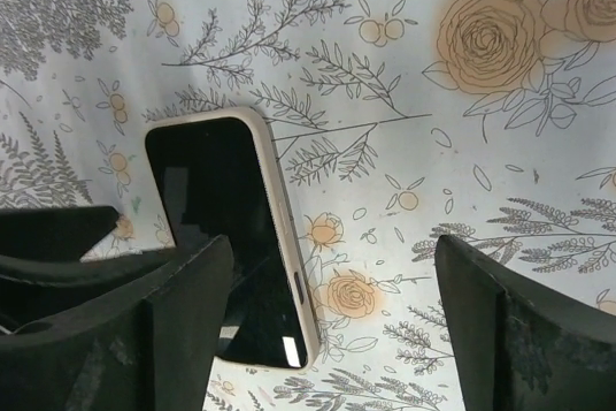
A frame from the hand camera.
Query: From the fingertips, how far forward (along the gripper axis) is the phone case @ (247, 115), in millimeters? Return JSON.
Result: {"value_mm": 86}
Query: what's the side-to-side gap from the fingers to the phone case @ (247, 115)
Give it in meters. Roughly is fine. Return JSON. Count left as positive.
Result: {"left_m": 0.04}
